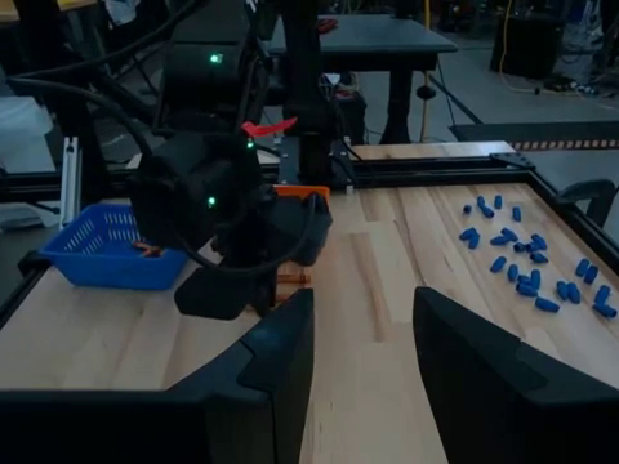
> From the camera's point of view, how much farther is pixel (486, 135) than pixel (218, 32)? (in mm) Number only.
2683
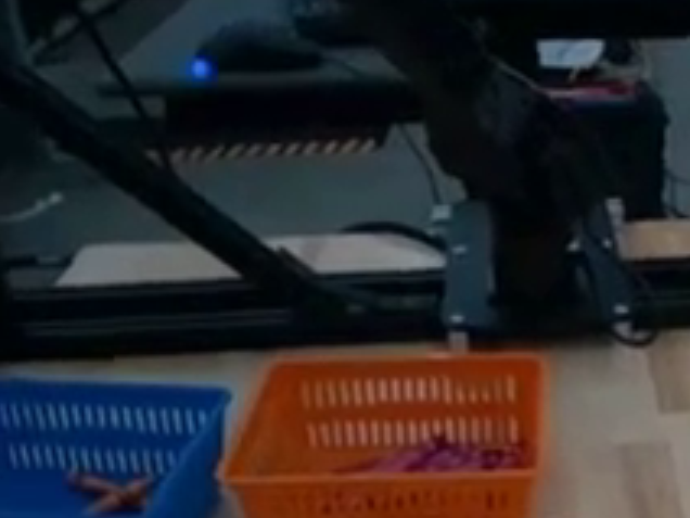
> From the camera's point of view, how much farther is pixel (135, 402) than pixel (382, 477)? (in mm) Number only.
103
